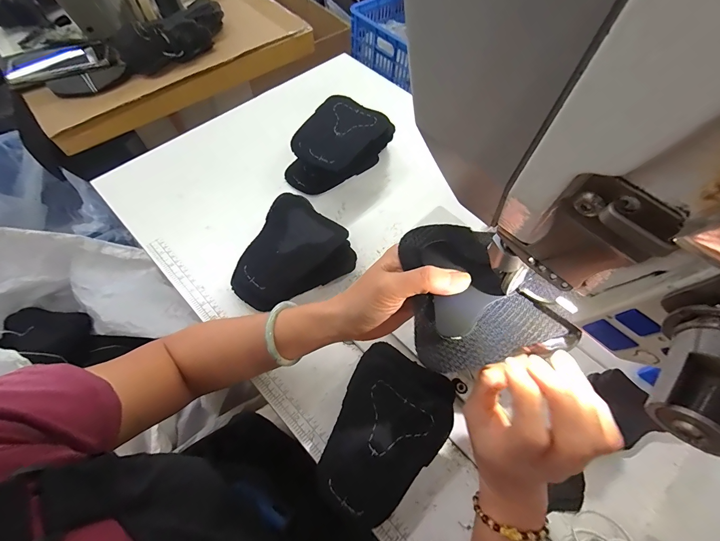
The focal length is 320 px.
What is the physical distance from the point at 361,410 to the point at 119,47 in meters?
0.734

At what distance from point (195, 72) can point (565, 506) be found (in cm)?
83.8

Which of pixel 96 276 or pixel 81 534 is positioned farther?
pixel 96 276

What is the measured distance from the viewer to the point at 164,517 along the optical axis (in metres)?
0.199

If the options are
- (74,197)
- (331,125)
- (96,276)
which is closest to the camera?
(331,125)

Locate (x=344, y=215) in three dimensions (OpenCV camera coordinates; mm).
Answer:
(-24, -83, 478)

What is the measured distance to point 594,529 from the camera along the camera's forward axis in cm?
30.5

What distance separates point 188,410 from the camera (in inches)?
19.84

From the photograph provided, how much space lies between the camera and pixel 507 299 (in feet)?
0.713

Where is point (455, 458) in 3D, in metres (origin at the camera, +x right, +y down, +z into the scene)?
(0.102, 0.200, 0.339)

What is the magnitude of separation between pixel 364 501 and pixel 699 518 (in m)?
0.298

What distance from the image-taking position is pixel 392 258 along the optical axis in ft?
0.814

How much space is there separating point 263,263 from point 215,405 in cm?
29.4

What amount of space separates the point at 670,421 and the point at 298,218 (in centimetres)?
37.2

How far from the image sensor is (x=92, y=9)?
2.271 feet

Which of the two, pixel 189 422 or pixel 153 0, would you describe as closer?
pixel 189 422

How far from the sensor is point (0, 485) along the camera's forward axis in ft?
0.509

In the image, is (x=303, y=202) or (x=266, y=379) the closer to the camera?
(x=266, y=379)

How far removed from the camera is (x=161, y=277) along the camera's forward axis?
1.964 feet

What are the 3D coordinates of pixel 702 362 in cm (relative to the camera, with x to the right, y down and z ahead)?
(8.5, 2.3, 7.9)

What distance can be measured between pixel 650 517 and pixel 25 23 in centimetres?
129.4

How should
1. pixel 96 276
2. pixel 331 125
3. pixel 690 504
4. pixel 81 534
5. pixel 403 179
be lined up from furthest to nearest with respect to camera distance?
pixel 96 276
pixel 403 179
pixel 331 125
pixel 690 504
pixel 81 534

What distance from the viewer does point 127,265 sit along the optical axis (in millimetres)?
601
